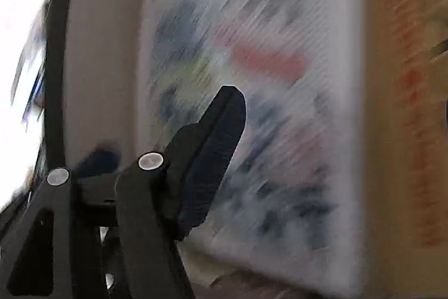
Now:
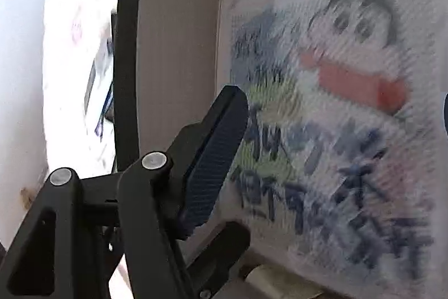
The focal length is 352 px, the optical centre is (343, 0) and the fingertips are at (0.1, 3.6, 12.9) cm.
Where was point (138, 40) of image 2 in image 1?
[69, 27]
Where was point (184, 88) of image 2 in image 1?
[108, 73]
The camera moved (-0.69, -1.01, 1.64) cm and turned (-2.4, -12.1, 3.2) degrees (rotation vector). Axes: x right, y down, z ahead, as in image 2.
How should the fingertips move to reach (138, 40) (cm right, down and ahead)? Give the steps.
Same point in image 1: (69, 27)
Lens distortion: too large to triangulate
Depth by eye ≈ 22.3 cm
Right of the camera ≈ -14.9 cm
Down from the camera ≈ 2.9 cm
From the fingertips = (right, down, depth) − fingertips = (-14.9, 2.9, 22.3) − (0.1, 3.6, 12.9) = (-15.0, -0.7, 9.4) cm
Would closing now pinch that exact spot? no
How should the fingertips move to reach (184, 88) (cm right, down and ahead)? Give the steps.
Same point in image 1: (108, 73)
Lens distortion: too large to triangulate
Depth by eye ≈ 24.2 cm
Right of the camera ≈ -12.1 cm
Down from the camera ≈ 6.7 cm
From the fingertips = (right, down, depth) − fingertips = (-12.1, 6.7, 24.2) − (0.1, 3.6, 12.9) = (-12.2, 3.1, 11.3) cm
Would closing now pinch that exact spot? no
